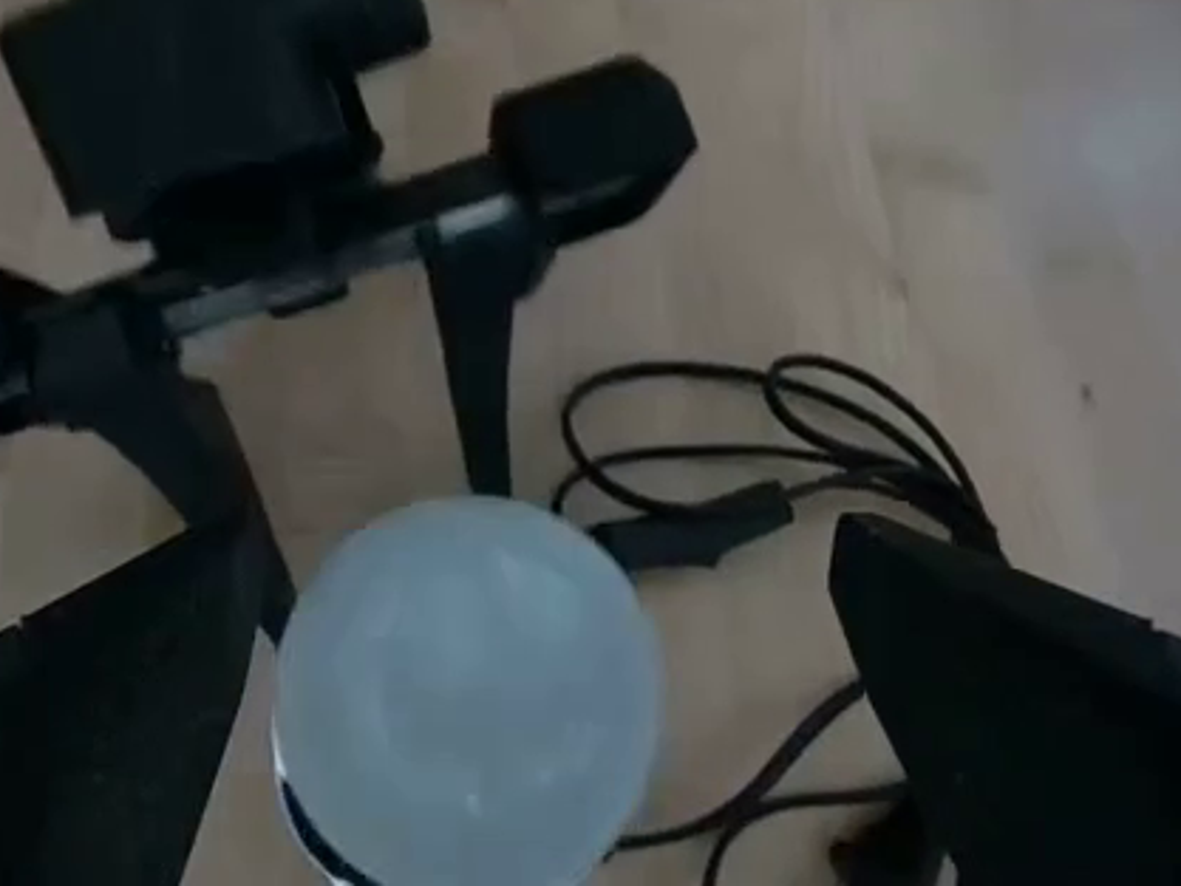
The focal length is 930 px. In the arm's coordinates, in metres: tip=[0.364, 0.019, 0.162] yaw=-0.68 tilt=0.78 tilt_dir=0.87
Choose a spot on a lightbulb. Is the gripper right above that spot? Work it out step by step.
Lightbulb: at (457, 675)
Where the gripper would land: (531, 585)
Gap right in the image ~ -0.011 m
Gap up in the image ~ -0.012 m
Image right, in the arm's axes = (cos(yaw), sin(yaw)) = (cos(-0.68), sin(-0.68)) = (0.778, -0.629)
Image up, in the arm's axes = (-sin(yaw), cos(yaw)) = (0.629, 0.778)
Move = gap right * image right + gap up * image up = -0.011 * (0.778, -0.629) + (-0.012) * (0.629, 0.778) = (-0.016, -0.002) m
Goal = tip + move = (0.364, 0.019) + (-0.016, -0.002) = (0.348, 0.017) m
Distance to move = sqrt((-0.016)**2 + (-0.002)**2) = 0.016 m
Lined up (within 0.02 m)? 0.016 < 0.02, so yes
